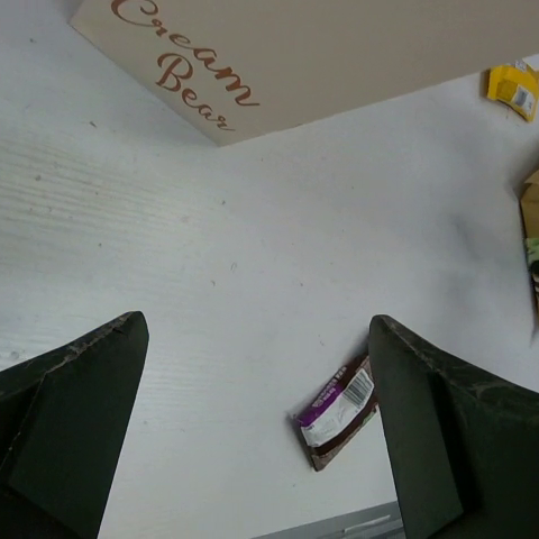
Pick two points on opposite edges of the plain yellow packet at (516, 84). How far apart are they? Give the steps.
Actual span ≈ 5.4 cm
Endpoints: (506, 104), (528, 65)
Apparent span = √((528 − 506)² + (104 − 65)²) = 45 px
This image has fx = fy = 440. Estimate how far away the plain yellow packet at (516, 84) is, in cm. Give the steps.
Distance from the camera = focal length × actual span ÷ apparent span = 440 × 5.4 ÷ 45 = 52.8 cm
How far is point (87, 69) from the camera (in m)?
0.240
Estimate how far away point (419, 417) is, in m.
0.098
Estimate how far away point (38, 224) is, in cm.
23.1
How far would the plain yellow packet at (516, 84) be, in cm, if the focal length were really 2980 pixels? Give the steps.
Distance from the camera = focal length × actual span ÷ apparent span = 2980 × 5.4 ÷ 45 = 357.6 cm
